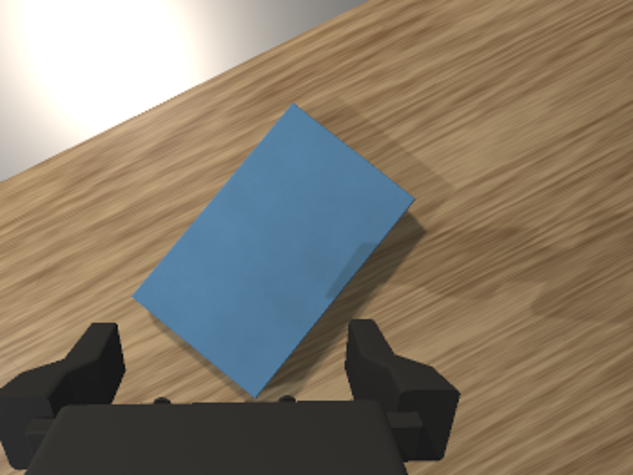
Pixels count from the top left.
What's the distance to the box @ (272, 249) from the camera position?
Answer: About 243 millimeters.
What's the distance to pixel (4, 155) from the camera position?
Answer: About 256 millimeters.
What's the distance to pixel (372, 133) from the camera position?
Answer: About 283 millimeters.
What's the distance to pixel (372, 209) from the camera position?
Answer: About 253 millimeters.
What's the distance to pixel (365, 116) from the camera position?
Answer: About 284 millimeters.
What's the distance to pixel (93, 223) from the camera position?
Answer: About 254 millimeters.
